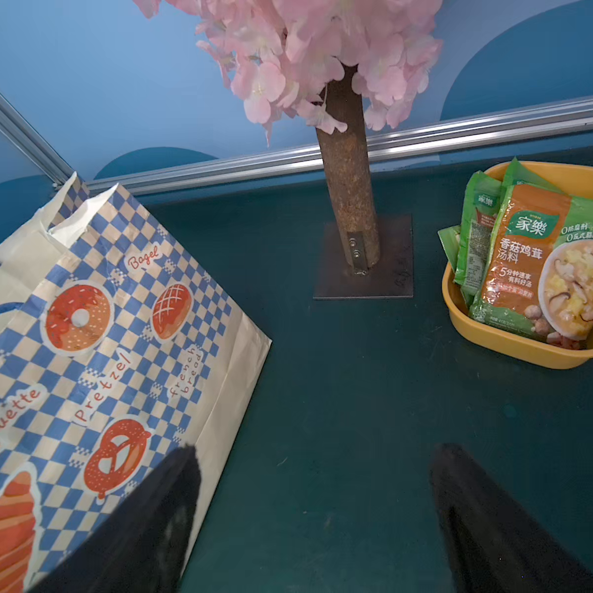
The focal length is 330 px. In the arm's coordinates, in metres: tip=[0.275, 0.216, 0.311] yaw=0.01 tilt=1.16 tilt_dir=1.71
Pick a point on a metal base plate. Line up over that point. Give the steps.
Metal base plate: pixel (365, 267)
Spot straight below the gripper: (399, 537)
Error right in the picture ≈ 0.001 m
Error up in the picture ≈ 0.297 m
Picture right, in the arm's axes = (cos(yaw), sin(yaw)) = (cos(0.01), sin(0.01)) = (1.000, 0.010)
Picture up, in the arm's axes = (-sin(yaw), cos(yaw)) = (-0.010, 1.000)
Move = error right * picture right + error up * picture up = 0.001 * (1.000, 0.010) + 0.297 * (-0.010, 1.000) = (-0.002, 0.297) m
Goal = tip + move = (0.275, 0.216) + (-0.002, 0.297) = (0.273, 0.513) m
Distance to move = sqrt((-0.002)^2 + 0.297^2) = 0.297 m
Lined up to begin with (within 0.02 m)? 0.297 >= 0.02, so no
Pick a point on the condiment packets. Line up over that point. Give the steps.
Condiment packets: pixel (546, 262)
Spot straight below the gripper: (399, 537)
Error right in the picture ≈ 0.190 m
Error up in the picture ≈ 0.210 m
Picture right, in the arm's axes = (cos(yaw), sin(yaw)) = (cos(0.01), sin(0.01)) = (1.000, 0.010)
Picture up, in the arm's axes = (-sin(yaw), cos(yaw)) = (-0.010, 1.000)
Move = error right * picture right + error up * picture up = 0.190 * (1.000, 0.010) + 0.210 * (-0.010, 1.000) = (0.188, 0.212) m
Goal = tip + move = (0.275, 0.216) + (0.188, 0.212) = (0.463, 0.428) m
Distance to move = sqrt(0.188^2 + 0.212^2) = 0.283 m
Lined up to begin with (within 0.02 m)? 0.283 >= 0.02, so no
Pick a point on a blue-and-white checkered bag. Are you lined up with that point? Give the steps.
Blue-and-white checkered bag: pixel (79, 360)
Spot straight below the gripper: (399, 537)
Error right in the picture ≈ -0.197 m
Error up in the picture ≈ 0.089 m
Picture right, in the arm's axes = (cos(yaw), sin(yaw)) = (cos(0.01), sin(0.01)) = (1.000, 0.010)
Picture up, in the arm's axes = (-sin(yaw), cos(yaw)) = (-0.010, 1.000)
Move = error right * picture right + error up * picture up = -0.197 * (1.000, 0.010) + 0.089 * (-0.010, 1.000) = (-0.198, 0.087) m
Goal = tip + move = (0.275, 0.216) + (-0.198, 0.087) = (0.077, 0.303) m
Distance to move = sqrt((-0.198)^2 + 0.087^2) = 0.216 m
Lined up (within 0.02 m)? 0.216 >= 0.02, so no
